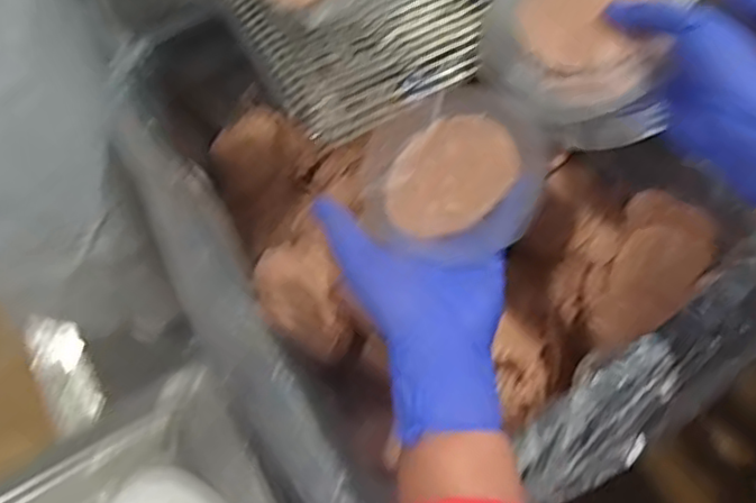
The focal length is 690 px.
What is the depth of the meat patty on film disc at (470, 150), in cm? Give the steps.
Endpoints: (361, 171), (548, 171)
Physical size ≈ 11.5 cm
Size in the image = 548 − 361 = 187 px
Distance from the camera = focal length × physical size / size in the image = 690 × 11.5 / 187 = 42.4 cm
